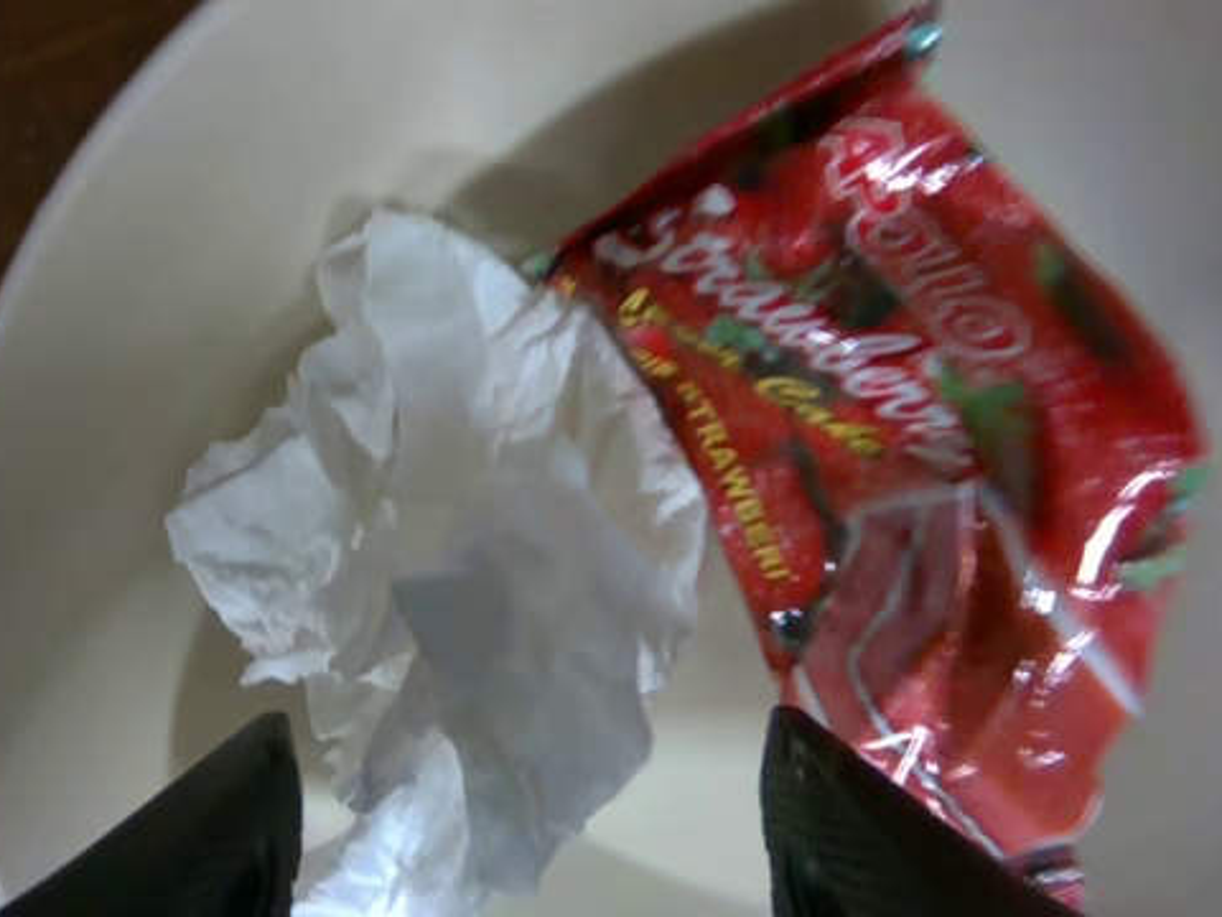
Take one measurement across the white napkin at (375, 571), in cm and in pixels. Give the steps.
Real span: about 6.8 cm
Endpoints: (198, 462), (651, 742)
Span in pixels = sqrt((651 - 198)^2 + (742 - 462)^2) = 533 px
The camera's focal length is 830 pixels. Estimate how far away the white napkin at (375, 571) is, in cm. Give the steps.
Distance = focal length * real span / span in pixels = 830 * 6.8 / 533 = 10.6 cm
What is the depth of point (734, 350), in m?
0.10
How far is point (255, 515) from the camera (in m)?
0.11
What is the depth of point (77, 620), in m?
0.10
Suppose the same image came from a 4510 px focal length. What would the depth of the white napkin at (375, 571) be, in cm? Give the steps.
Distance = focal length * real span / span in pixels = 4510 * 6.8 / 533 = 57.5 cm
